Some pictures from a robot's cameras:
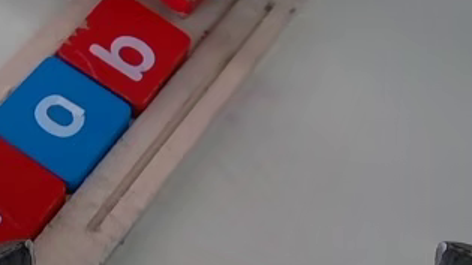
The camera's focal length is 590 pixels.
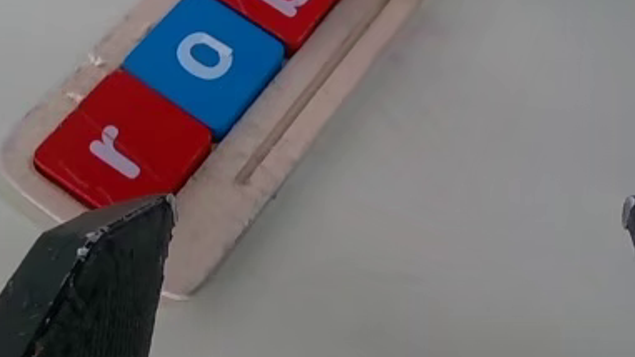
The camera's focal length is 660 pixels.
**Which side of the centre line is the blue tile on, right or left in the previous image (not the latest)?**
left

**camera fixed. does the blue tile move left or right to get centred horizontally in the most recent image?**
right

